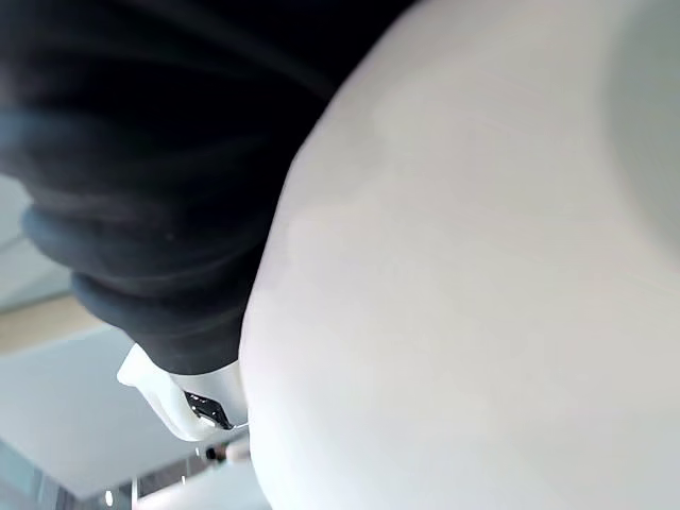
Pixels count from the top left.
farther from viewpoint the point at 559,187 vs the point at 275,328 = the point at 275,328
the point at 361,236 depth value = 53 millimeters
the pale fabric seen at 478,275 z distance from camera = 47 millimeters
the point at 282,323 camera depth = 64 millimeters
measured depth of the point at 566,388 = 43 millimeters
